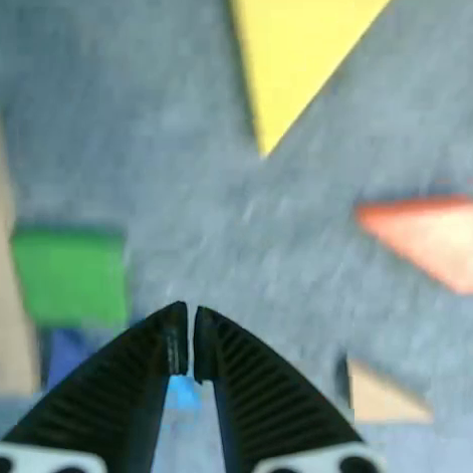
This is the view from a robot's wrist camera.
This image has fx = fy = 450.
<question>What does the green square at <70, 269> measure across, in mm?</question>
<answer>about 36 mm</answer>
